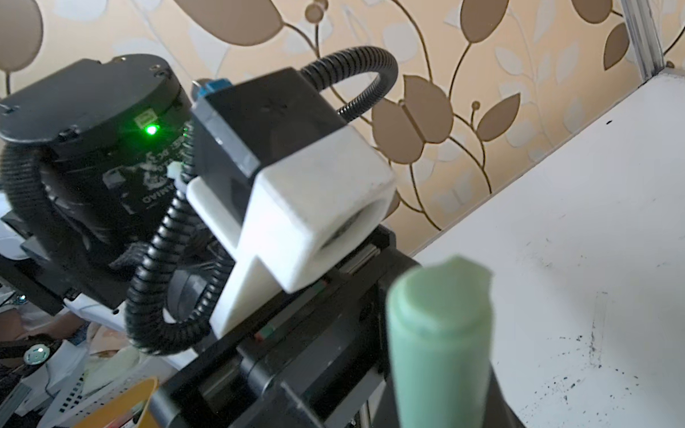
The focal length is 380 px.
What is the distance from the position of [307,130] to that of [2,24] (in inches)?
28.03

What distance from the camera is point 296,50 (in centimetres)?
63.8

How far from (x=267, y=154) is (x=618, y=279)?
467 millimetres

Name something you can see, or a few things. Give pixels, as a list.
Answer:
- wider pale green cap [439,362]

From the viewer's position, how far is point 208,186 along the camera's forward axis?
12.3 centimetres

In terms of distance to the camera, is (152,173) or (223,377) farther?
(152,173)

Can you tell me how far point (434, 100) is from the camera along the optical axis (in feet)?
2.24

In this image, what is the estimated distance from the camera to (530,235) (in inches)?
21.53

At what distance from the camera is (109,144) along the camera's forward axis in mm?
187

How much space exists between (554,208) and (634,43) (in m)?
0.41

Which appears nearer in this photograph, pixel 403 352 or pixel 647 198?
pixel 403 352

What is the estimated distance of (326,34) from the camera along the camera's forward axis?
62.8cm

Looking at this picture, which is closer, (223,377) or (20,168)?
(223,377)

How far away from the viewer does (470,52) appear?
2.123ft

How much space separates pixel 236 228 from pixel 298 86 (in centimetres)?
4.2

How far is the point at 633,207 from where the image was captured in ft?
1.48

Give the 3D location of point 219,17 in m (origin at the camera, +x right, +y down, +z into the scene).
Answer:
(-0.181, -0.282, 0.616)

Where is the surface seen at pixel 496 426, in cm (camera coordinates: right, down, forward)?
(2.9, 3.7, 7.2)
